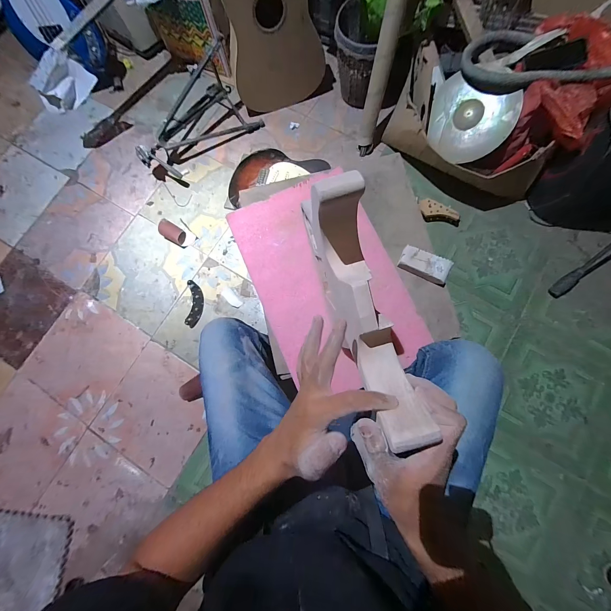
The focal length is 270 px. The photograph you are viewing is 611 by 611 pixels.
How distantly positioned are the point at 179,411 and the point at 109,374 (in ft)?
1.08

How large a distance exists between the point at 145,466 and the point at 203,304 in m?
0.63

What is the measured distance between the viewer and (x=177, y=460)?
0.99 metres

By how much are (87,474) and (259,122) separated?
159.2 centimetres

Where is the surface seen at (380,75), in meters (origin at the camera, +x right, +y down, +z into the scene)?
(0.262, -0.799, 0.932)

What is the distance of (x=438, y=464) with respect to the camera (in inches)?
9.68

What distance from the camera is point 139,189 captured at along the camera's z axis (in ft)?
3.92

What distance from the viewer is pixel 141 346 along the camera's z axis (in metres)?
1.08

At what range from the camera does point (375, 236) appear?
658 mm

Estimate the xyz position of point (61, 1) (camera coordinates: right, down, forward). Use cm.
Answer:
(-92.7, -115.6, 101.8)

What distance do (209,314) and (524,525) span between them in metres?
1.33

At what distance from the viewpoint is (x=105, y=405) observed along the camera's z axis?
3.420ft

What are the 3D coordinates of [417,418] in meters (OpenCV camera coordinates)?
(0.103, 0.104, 0.246)

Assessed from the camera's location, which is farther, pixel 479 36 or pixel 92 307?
pixel 92 307

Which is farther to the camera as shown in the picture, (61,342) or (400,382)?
(61,342)

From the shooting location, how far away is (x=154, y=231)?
115.7cm

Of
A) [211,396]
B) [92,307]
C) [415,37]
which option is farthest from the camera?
[92,307]

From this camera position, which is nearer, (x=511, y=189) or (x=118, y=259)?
(x=511, y=189)

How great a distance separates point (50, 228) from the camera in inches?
46.05

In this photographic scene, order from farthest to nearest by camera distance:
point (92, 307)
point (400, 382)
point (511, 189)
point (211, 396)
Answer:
point (92, 307) > point (511, 189) > point (211, 396) > point (400, 382)

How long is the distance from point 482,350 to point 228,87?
4.518 feet

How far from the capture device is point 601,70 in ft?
2.66

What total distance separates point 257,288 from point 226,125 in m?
0.99
